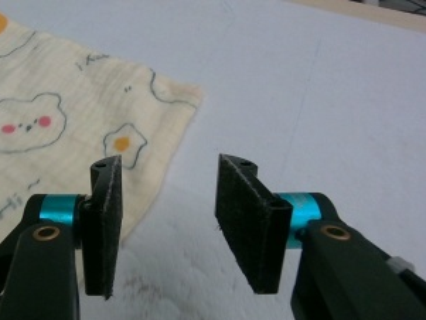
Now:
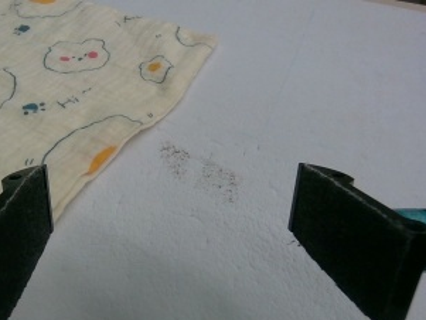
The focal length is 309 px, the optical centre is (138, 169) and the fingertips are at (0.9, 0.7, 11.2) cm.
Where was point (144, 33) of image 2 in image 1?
[111, 83]
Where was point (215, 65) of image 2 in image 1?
[200, 131]
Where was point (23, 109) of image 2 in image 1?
out of view
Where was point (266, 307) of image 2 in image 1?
out of view
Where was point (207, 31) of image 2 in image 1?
[189, 81]
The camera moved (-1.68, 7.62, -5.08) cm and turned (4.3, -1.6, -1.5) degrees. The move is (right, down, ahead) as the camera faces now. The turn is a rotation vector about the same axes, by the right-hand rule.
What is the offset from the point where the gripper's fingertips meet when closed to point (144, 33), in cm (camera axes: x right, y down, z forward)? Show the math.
In image 1: (111, 83)
Lens distortion: small
Corrected for the turn = (111, 83) rotated by (-4.3, 1.6, 1.5) degrees = (122, 107)
Parallax in y = 107 - 33 = 74 px
Pixels from centre = 107 - 169 = -62 px
Depth = (focal length × move down - pixels from centre × move ahead) / parallax = (309 × 7.62 - (-62) × (-5.08)) / 74 = (2354.58 - 314.96) / 74 = 2039.62 / 74 = 27.6 cm
Right of the camera ≈ 0.5 cm
Down from the camera ≈ -12.3 cm
Offset = (right, down, depth) - fingertips = (0.5, -12.3, 27.6) - (0.9, 0.7, 11.2) = (-0.4, -13.0, 16.4) cm
Between the fingers? no
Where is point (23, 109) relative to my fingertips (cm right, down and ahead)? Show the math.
In image 1: out of view, so can't triangulate
Depth ≈ 20.9 cm
Right of the camera = (x - centre x) × depth / focal length = (23 - 138) × 20.9 / 309 = -7.8 cm
Down from the camera = (y - centre y) × depth / focal length = (109 - 169) × 20.9 / 309 = -4.1 cm
Offset = (right, down, depth) - fingertips = (-7.8, -4.1, 20.9) - (0.9, 0.7, 11.2) = (-8.7, -4.8, 9.7) cm
Between the fingers? no
